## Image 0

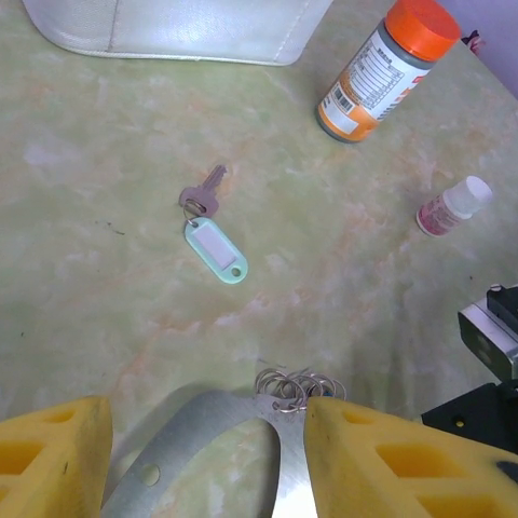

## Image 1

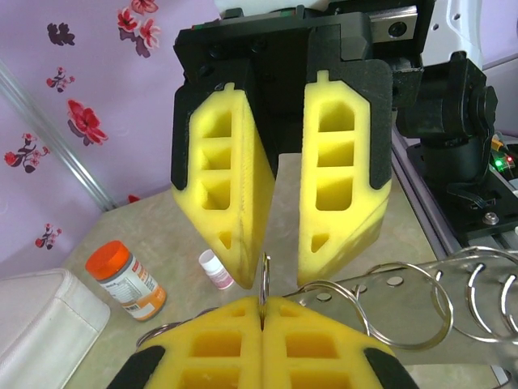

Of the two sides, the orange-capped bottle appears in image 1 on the left.
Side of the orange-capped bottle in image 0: right.
